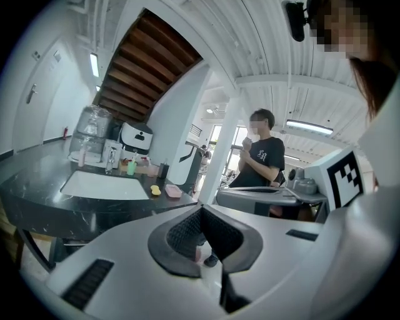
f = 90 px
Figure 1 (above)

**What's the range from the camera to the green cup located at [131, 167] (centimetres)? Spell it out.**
Sixty-two centimetres.

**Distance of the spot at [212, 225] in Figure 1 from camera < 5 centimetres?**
No.

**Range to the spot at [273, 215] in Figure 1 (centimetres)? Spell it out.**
Eight centimetres.

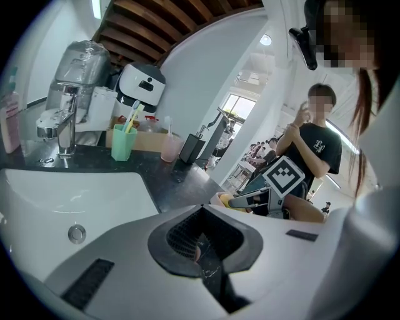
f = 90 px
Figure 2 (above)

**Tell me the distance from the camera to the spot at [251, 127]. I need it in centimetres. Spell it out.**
One hundred twenty-seven centimetres.

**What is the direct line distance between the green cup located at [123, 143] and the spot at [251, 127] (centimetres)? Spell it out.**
One hundred fifty centimetres.

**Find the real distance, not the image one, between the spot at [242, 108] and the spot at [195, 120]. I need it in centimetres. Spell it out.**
Four hundred sixty-six centimetres.

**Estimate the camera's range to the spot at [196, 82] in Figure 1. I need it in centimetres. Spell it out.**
One hundred thirty-three centimetres.

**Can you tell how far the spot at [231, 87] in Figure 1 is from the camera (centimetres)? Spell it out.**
One hundred fifty-three centimetres.

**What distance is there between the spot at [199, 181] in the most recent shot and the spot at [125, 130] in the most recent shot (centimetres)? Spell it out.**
Thirty-one centimetres.

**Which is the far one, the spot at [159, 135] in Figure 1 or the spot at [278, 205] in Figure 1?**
The spot at [159, 135] in Figure 1.

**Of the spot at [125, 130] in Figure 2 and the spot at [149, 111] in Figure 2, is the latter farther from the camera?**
Yes.

